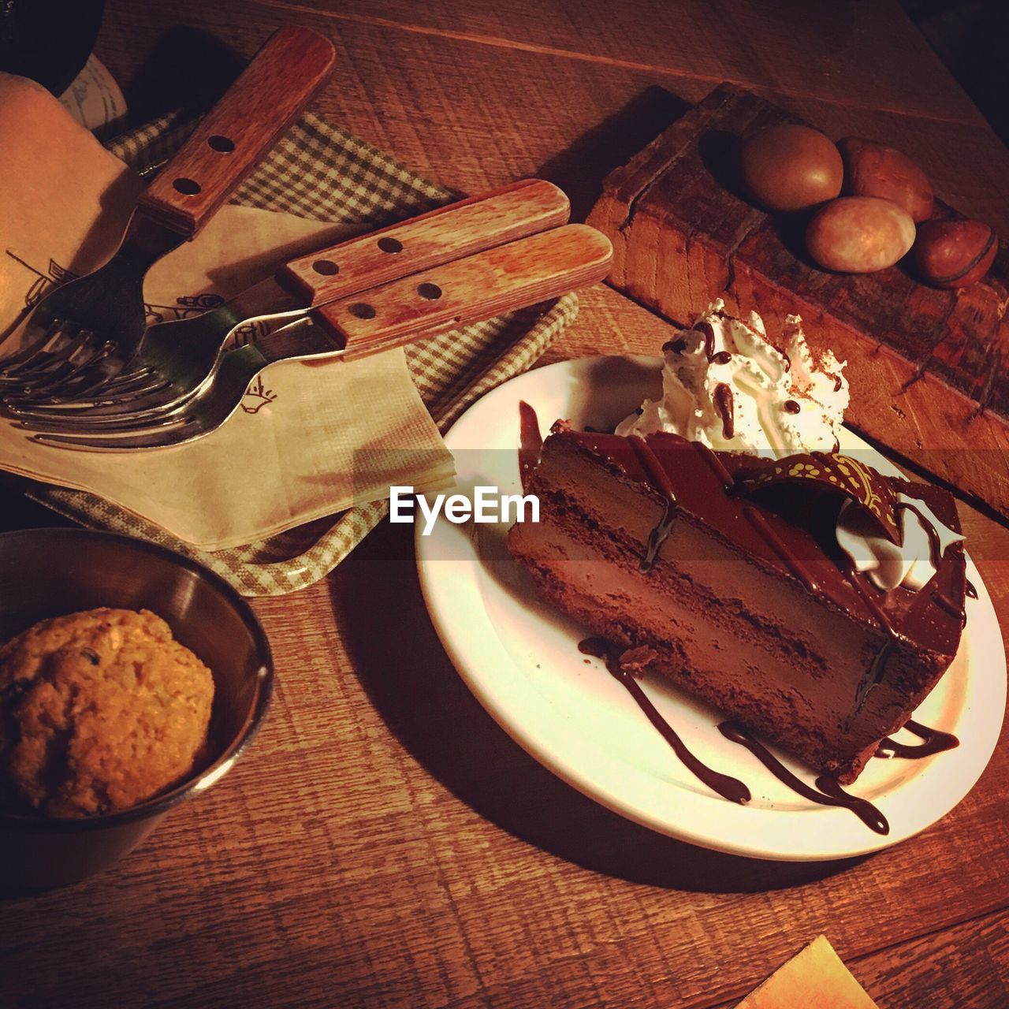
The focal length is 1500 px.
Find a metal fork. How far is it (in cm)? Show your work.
Location: (377, 325)
Opposite edges: (46, 442), (602, 236)
Size in the image = sqrt((602 - 46)**2 + (442 - 236)**2) = 593 px
Physical size ~ 17.1 cm
Distance from the camera = focal length * physical size / size in the image = 1500 * 17.1 / 593 = 43.3 cm
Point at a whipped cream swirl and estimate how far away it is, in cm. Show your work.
Location: (746, 389)
Opposite edges: (663, 384), (847, 396)
Size in the image = sqrt((847 - 663)**2 + (396 - 384)**2) = 184 px
Physical size ~ 5.6 cm
Distance from the camera = focal length * physical size / size in the image = 1500 * 5.6 / 184 = 45.7 cm
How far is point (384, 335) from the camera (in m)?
0.423
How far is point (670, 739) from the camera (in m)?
0.417
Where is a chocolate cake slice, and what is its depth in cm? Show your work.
Location: (742, 586)
Opposite edges: (525, 478), (936, 679)
Size in the image = sqrt((936 - 525)**2 + (679 - 478)**2) = 458 px
Physical size ~ 13.2 cm
Distance from the camera = focal length * physical size / size in the image = 1500 * 13.2 / 458 = 43.2 cm
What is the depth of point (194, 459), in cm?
41.0
